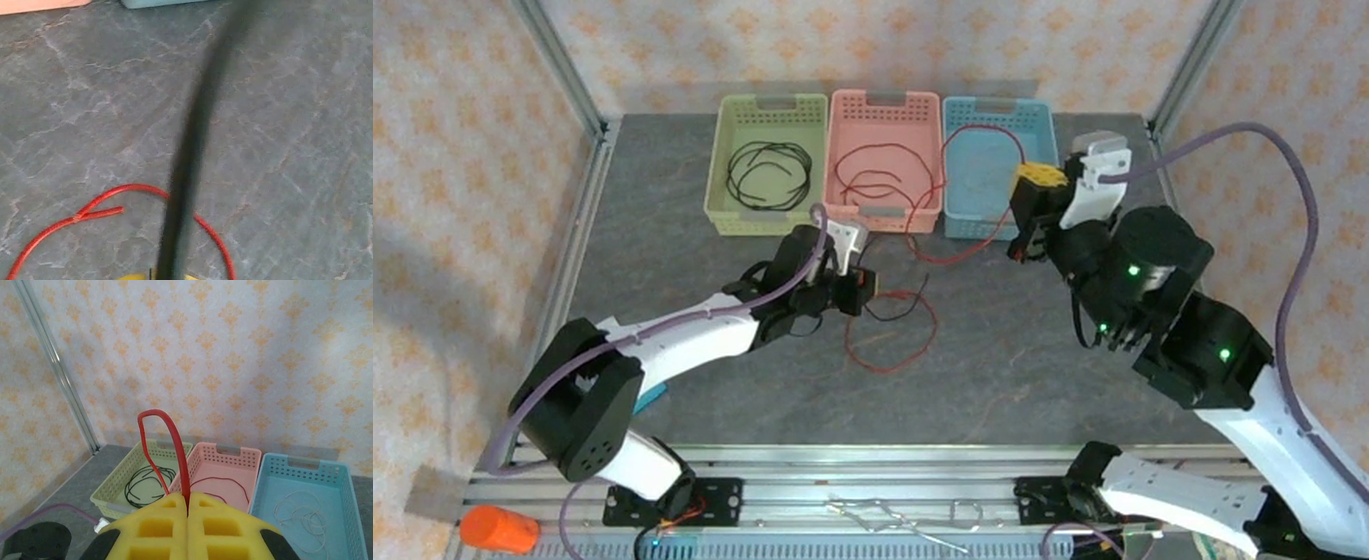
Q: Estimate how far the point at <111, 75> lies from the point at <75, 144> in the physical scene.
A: 0.058 m
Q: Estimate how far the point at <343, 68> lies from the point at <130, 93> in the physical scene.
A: 0.239 m
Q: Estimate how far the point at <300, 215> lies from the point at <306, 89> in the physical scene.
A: 0.119 m
